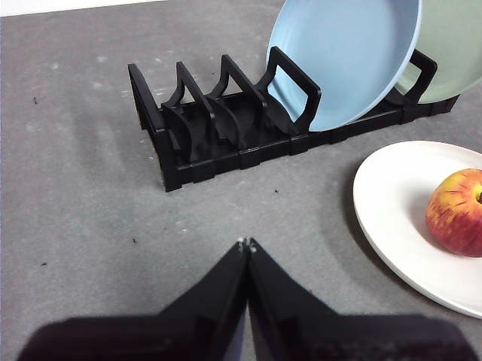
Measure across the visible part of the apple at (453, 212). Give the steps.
Real span ≈ 6.9 cm
Edges: (453, 173), (453, 253)
Apparent span = 253 - 173 = 80 px
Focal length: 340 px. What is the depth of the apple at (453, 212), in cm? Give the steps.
Depth = focal length * real span / apparent span = 340 * 6.9 / 80 = 29.3 cm
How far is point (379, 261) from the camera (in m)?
0.307
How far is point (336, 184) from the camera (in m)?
0.372
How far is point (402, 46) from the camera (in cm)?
32.4
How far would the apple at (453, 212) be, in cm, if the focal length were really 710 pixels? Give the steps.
Depth = focal length * real span / apparent span = 710 * 6.9 / 80 = 61.2 cm
